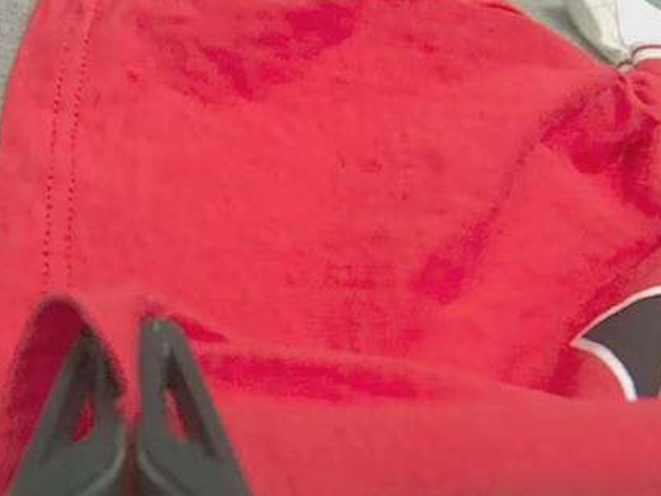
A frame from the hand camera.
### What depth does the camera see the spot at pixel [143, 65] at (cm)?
roughly 19.3 cm

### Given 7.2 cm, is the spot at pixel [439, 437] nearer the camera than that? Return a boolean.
false

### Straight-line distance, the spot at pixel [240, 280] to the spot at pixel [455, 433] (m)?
roughly 0.065 m

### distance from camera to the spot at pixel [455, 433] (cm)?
roughly 12.9 cm

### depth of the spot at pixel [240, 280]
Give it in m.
roughly 0.176 m

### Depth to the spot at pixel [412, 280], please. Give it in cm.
roughly 20.0 cm

